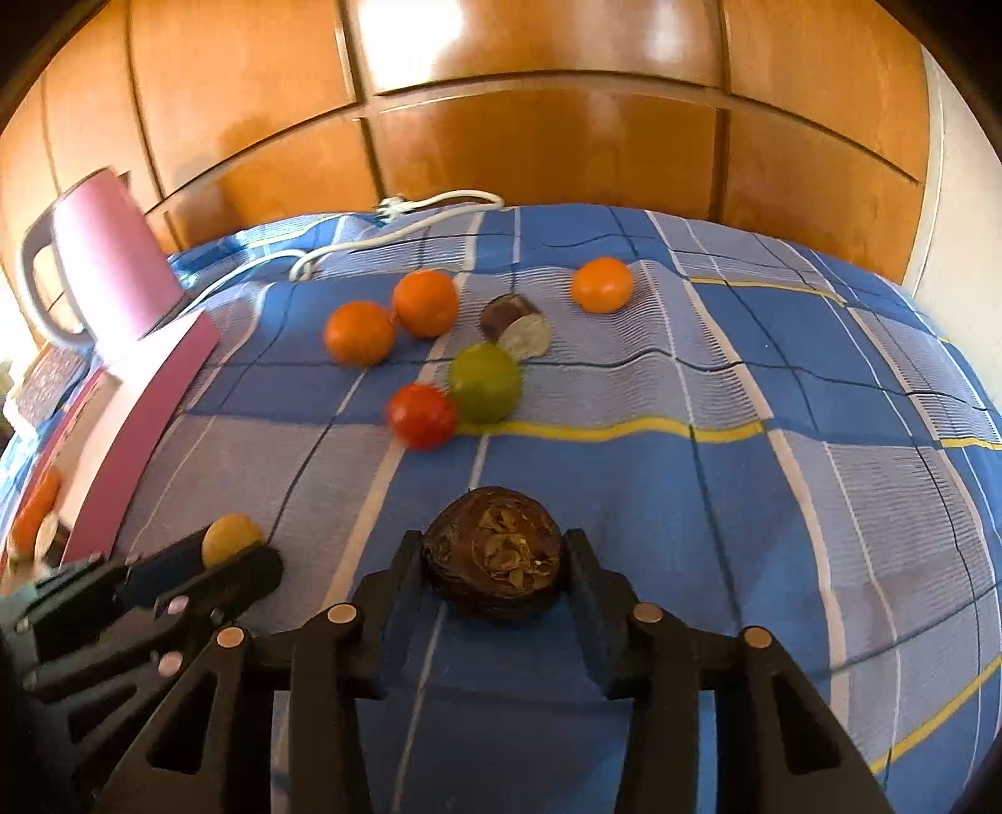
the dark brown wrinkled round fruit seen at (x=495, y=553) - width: 0.040 m
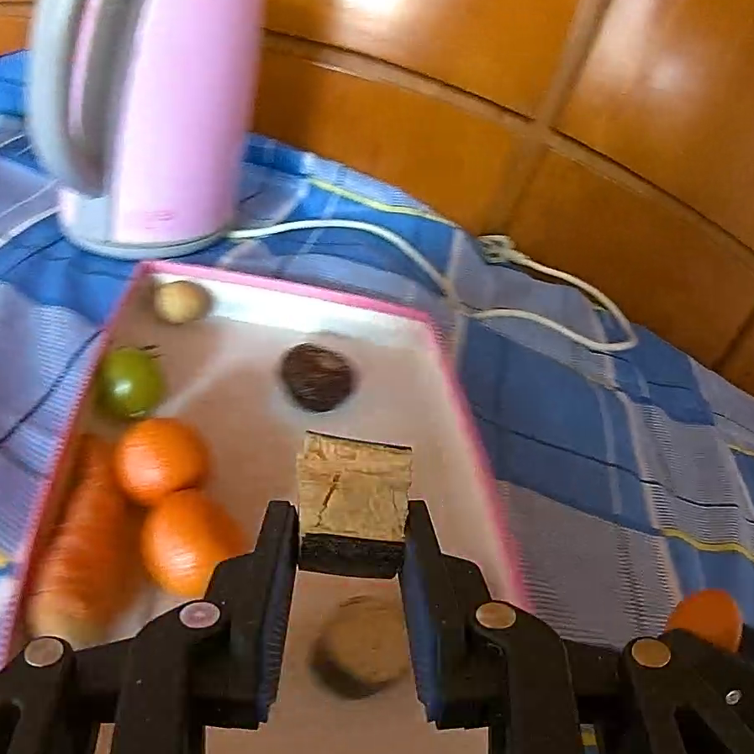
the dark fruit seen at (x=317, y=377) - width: 0.039 m
